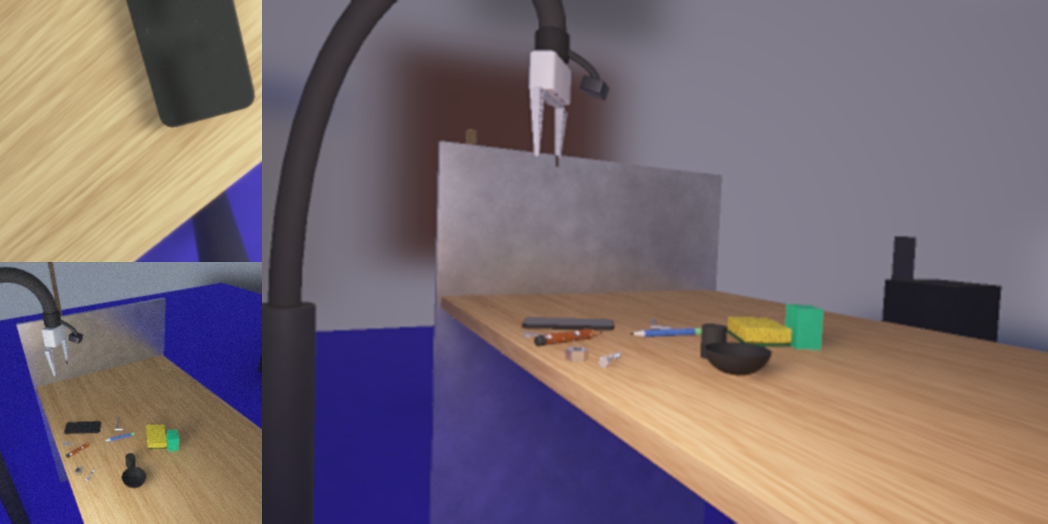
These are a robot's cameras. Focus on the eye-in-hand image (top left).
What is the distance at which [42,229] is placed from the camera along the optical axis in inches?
16.96

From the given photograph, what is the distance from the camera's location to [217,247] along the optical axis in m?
0.91

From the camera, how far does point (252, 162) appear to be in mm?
408

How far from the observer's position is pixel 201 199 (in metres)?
0.42

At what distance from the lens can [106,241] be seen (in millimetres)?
431

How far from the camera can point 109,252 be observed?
0.43 meters
